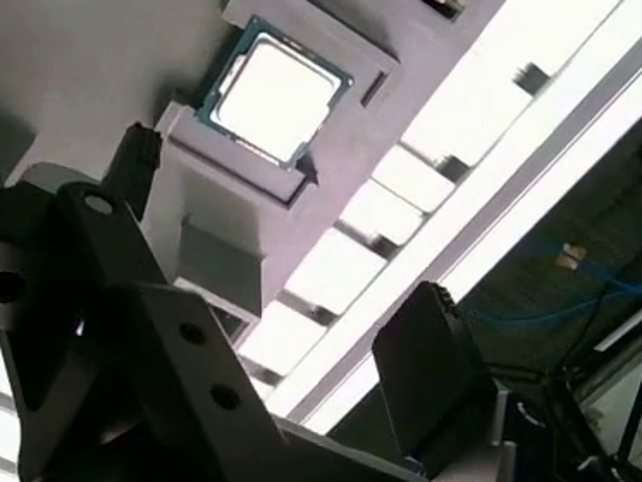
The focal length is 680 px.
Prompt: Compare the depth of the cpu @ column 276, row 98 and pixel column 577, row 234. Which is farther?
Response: Pixel column 577, row 234 is the more distant one.

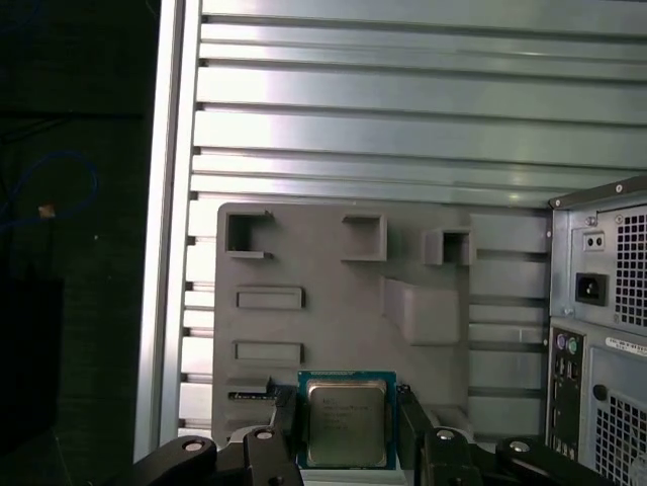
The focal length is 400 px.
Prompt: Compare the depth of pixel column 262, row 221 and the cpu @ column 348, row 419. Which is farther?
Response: Pixel column 262, row 221 is the more distant one.

